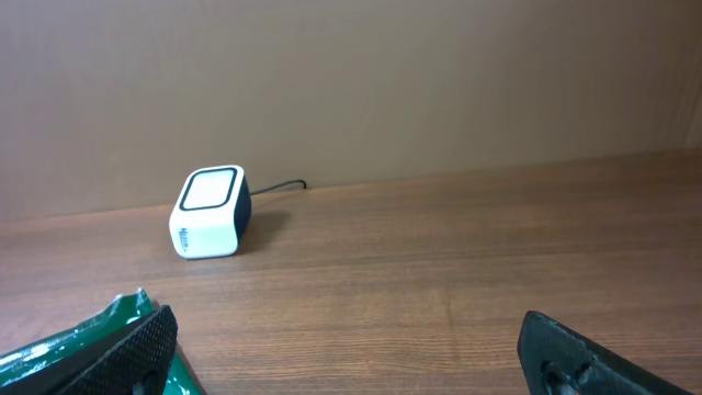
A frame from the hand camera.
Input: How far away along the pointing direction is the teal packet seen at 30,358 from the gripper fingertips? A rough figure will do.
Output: Around 0.16 m forward.
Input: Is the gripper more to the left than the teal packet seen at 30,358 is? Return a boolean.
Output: false
